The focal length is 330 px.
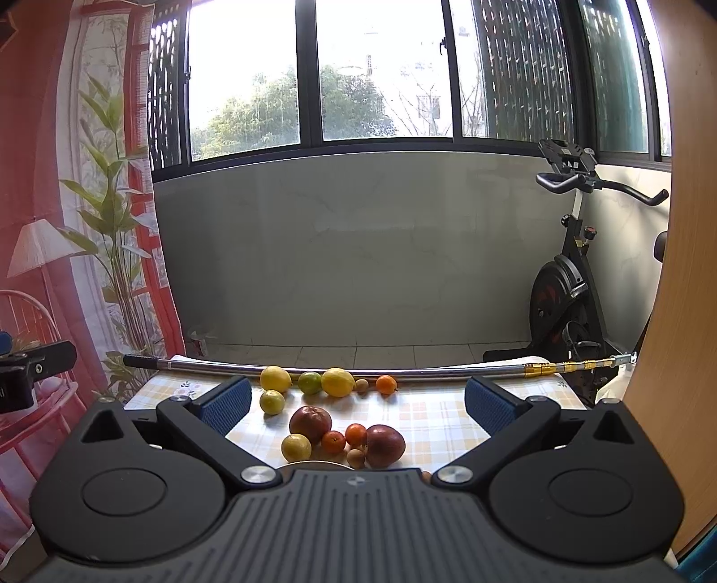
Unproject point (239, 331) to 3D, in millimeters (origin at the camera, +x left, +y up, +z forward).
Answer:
(663, -201, 1829)

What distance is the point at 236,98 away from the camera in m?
1.54

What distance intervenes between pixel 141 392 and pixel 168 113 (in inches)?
71.03

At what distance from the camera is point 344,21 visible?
1.33 meters

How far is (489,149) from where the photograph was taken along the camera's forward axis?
1.42 m

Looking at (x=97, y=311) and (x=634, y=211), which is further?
(x=634, y=211)

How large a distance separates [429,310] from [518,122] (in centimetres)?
114.8

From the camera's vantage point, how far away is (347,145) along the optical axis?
155.0 centimetres

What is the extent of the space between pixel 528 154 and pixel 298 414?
5.046 ft

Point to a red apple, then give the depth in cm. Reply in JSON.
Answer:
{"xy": [310, 424], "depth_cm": 49.8}

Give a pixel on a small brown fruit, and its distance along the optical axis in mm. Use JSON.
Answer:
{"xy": [361, 385], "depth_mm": 640}

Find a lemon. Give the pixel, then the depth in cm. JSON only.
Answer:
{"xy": [276, 378], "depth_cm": 63.2}

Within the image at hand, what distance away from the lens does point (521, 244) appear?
1.50 metres

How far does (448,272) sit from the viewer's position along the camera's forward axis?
62.92 inches

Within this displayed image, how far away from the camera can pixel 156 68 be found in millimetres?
1510

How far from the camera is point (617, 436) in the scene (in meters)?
0.06

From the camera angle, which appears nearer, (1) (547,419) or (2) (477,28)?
(1) (547,419)

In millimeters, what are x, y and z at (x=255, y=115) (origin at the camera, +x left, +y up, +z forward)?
(544, 978, 1571)

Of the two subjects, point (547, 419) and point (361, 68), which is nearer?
point (547, 419)

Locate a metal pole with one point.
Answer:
(403, 371)

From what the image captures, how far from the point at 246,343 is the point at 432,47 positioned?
1928mm

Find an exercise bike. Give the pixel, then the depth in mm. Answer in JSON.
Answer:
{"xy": [569, 287], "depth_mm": 1116}

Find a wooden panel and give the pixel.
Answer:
[672,314]
